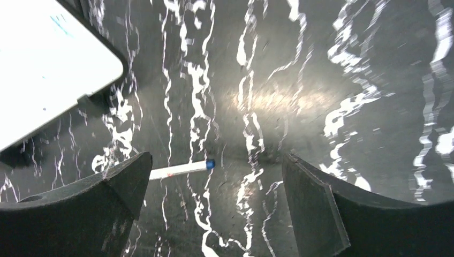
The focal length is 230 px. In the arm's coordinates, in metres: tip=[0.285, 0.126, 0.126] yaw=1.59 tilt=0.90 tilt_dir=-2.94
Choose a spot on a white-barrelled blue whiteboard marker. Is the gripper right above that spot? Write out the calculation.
White-barrelled blue whiteboard marker: pixel (205, 165)
Going straight down, the gripper lands at: (241, 147)
Offset right in the picture ≈ -0.040 m
Offset up in the picture ≈ -0.022 m
Picture right, in the arm's axes = (cos(yaw), sin(yaw)) = (cos(1.59), sin(1.59)) = (-0.019, 1.000)
Picture up, in the arm's axes = (-sin(yaw), cos(yaw)) = (-1.000, -0.019)
Move = offset right × picture right + offset up × picture up = -0.040 × (-0.019, 1.000) + (-0.022) × (-1.000, -0.019) = (0.023, -0.040) m
Target = tip + move = (0.285, 0.126) + (0.023, -0.040) = (0.308, 0.086) m
Length of the move = √(0.023² + (-0.040)²) = 0.046 m
Lined up (within 0.02 m)? 0.046 ≥ 0.02, so no
